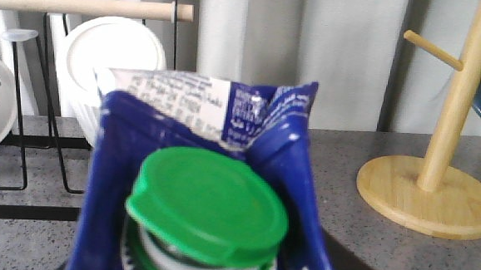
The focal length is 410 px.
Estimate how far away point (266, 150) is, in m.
0.10
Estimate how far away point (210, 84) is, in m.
0.12
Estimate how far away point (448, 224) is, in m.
0.36
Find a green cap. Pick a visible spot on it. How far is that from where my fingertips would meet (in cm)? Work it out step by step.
Where the fingertips would meet: pixel (213, 252), depth ~ 11.6 cm
Green cap: pixel (199, 198), depth ~ 7.4 cm
Forward = object depth - fingertip depth = 7.4 - 11.6 = -4.2 cm
Right of the fingertips ~ -0.2 cm
Down from the fingertips ~ -2.2 cm
Total distance = sqrt(forward**2 + right**2 + down**2) = sqrt((-4.2)**2 + (-0.2)**2 + (-2.2)**2) = 4.7 cm
